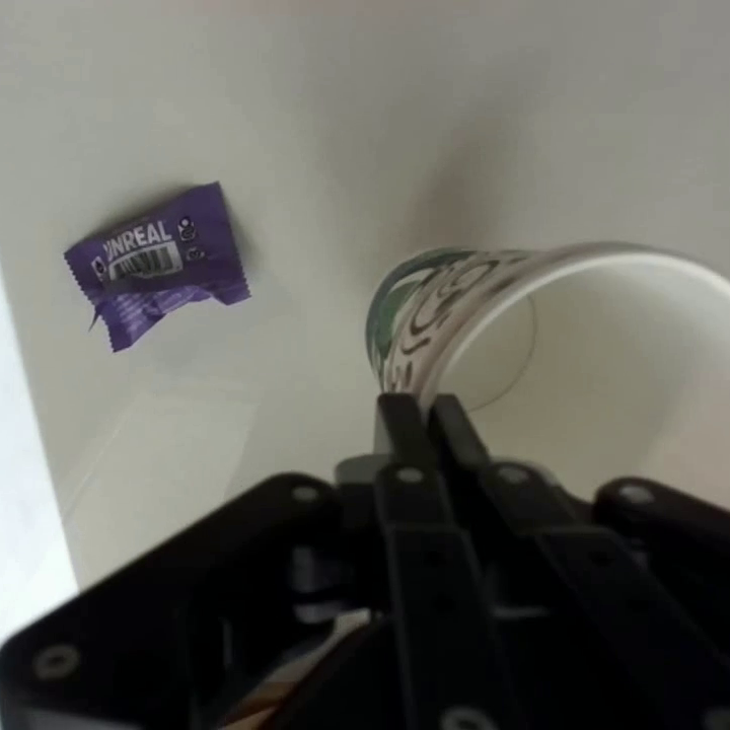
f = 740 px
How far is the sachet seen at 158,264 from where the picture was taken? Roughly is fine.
30 cm.
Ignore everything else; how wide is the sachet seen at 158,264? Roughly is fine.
4 cm.
